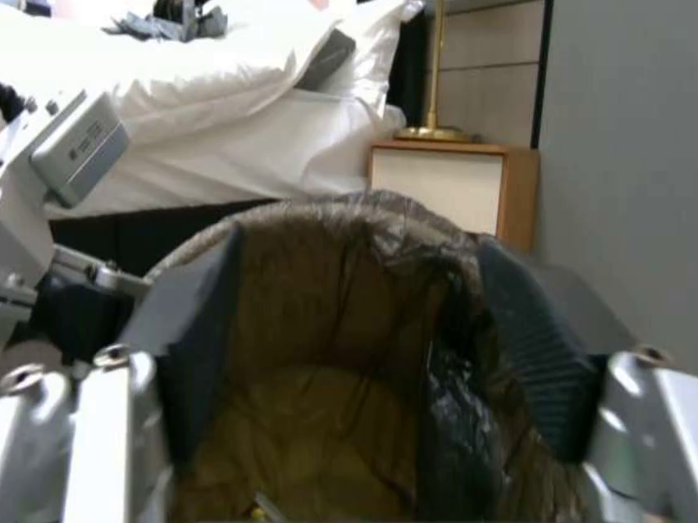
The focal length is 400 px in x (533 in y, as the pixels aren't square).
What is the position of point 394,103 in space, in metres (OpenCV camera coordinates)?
(0.152, -0.403, 1.375)

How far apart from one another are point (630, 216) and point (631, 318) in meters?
0.204

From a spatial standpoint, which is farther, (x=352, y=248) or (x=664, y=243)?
(x=664, y=243)

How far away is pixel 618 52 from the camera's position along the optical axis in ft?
3.383

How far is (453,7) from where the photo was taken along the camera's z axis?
4.173ft

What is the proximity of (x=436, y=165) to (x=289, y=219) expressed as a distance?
84.8 cm

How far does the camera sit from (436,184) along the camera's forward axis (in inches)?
40.91

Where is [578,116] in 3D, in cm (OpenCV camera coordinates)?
(62.0, -29.4, 110.2)

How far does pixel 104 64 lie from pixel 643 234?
1224 mm

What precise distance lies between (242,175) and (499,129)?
0.798 metres

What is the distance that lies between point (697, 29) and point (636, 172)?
0.254 metres

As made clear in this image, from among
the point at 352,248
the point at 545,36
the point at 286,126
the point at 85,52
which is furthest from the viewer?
the point at 545,36

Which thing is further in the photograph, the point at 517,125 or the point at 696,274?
the point at 517,125

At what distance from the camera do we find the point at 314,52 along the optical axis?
1004 millimetres

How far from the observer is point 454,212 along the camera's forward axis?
1013 millimetres

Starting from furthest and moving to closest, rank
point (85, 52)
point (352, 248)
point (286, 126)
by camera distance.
1. point (286, 126)
2. point (85, 52)
3. point (352, 248)

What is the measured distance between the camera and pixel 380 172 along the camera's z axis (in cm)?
113.9

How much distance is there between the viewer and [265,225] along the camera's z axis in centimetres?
24.4

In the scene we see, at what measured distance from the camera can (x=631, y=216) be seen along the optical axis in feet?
3.450

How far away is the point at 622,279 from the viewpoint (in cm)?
108.2

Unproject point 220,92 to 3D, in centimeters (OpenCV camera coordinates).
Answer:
(-24.9, -24.5, 76.3)

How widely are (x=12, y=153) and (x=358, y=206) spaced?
0.542 feet

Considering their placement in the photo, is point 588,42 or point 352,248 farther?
point 588,42
